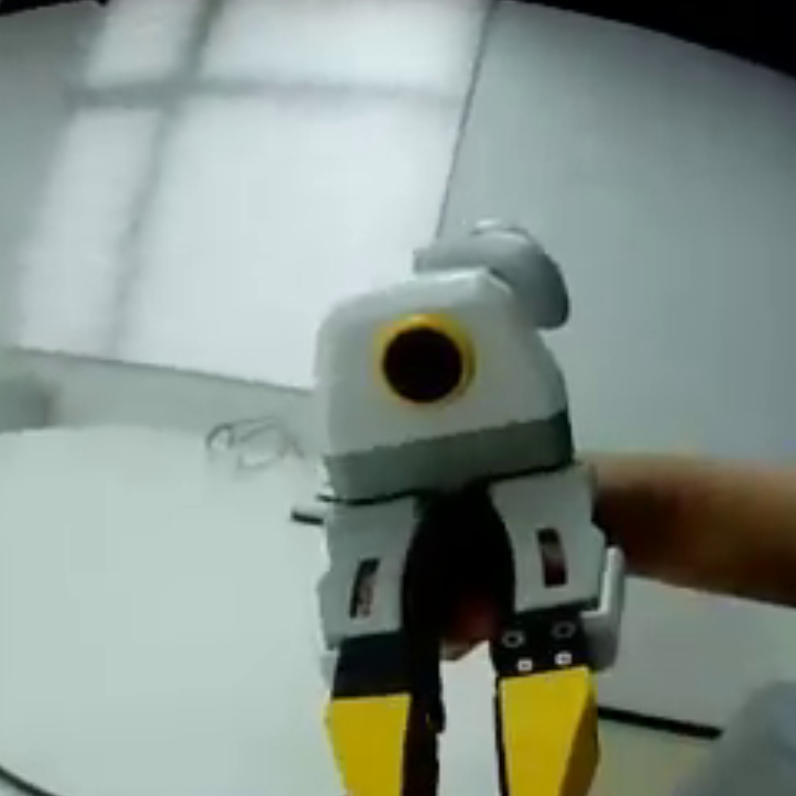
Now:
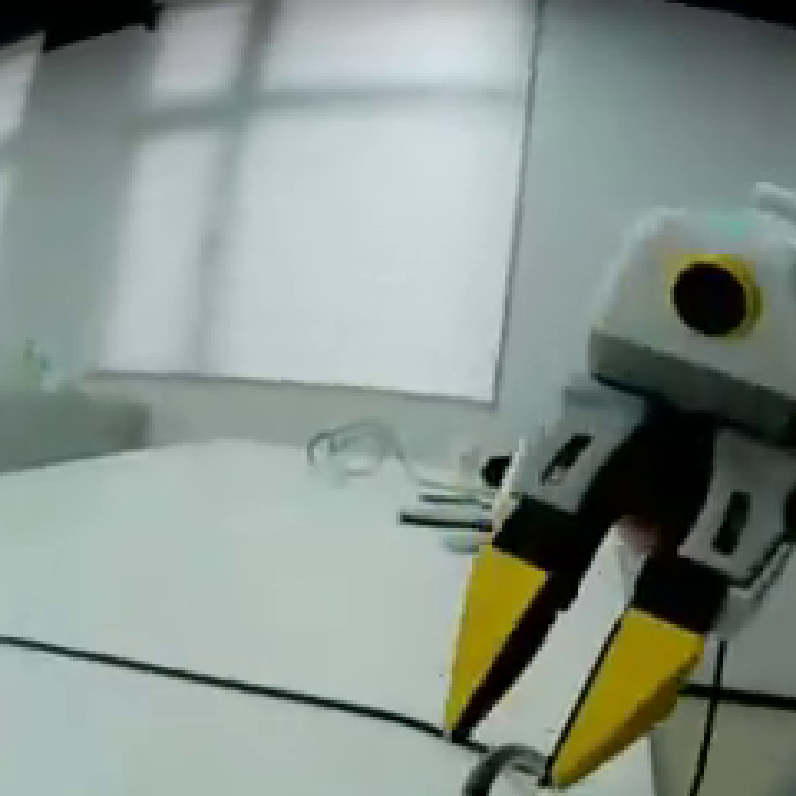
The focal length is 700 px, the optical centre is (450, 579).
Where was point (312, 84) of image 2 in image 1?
[254, 73]
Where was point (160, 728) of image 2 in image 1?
[29, 717]
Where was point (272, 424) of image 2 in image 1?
[178, 413]
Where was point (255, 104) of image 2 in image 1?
[196, 88]
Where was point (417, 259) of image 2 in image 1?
[338, 258]
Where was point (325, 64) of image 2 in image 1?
[269, 54]
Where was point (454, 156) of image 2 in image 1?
[386, 158]
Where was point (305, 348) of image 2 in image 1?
[217, 339]
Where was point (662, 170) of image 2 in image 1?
[592, 188]
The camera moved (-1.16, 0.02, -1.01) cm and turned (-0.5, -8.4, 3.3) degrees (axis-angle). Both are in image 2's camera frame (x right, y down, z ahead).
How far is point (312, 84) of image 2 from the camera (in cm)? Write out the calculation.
In image 1: (254, 73)
Lens distortion: too large to triangulate
Estimated depth ≈ 220.0 cm
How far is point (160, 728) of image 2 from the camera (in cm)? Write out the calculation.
In image 1: (29, 717)
Lens distortion: too large to triangulate
Estimated depth ≈ 42.3 cm
